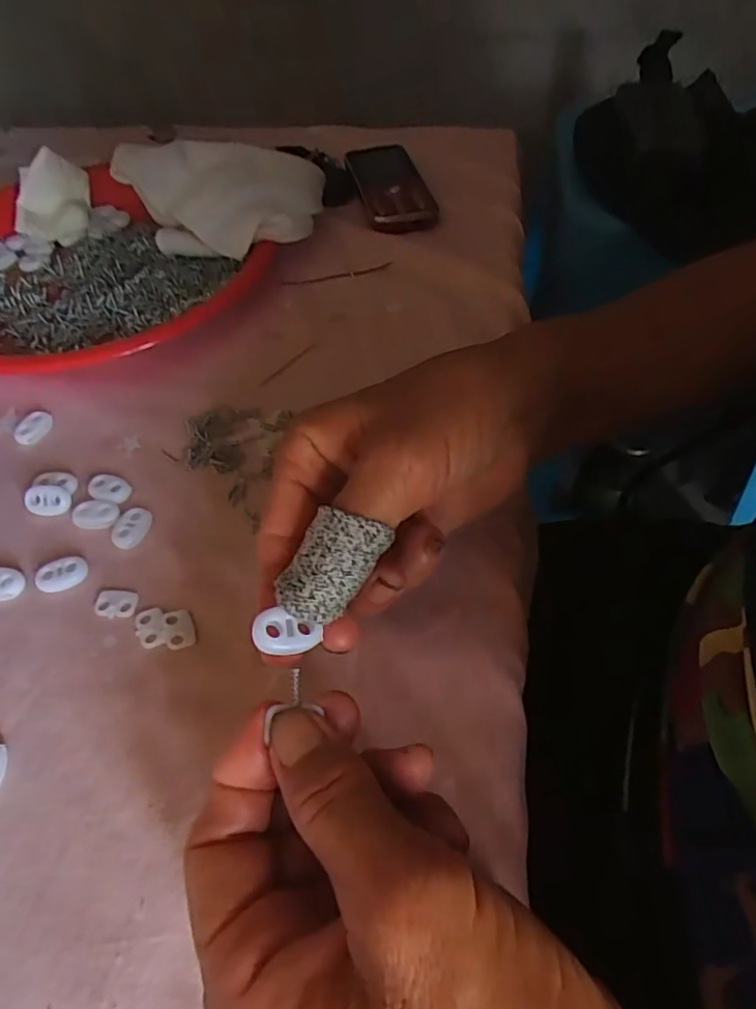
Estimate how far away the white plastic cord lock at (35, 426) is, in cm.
33.1
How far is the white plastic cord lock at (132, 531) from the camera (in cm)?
28.8
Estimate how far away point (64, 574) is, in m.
0.270
